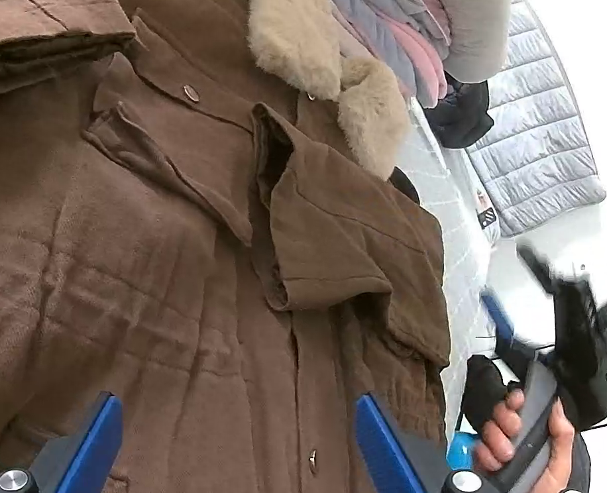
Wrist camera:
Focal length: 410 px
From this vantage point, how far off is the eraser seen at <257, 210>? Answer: Not in view.
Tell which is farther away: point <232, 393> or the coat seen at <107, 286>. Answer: Point <232, 393>.
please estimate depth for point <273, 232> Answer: About 28.7 cm.
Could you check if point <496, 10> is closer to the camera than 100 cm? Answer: Yes.
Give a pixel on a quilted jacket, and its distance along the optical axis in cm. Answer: <538, 127>, 166.4 cm
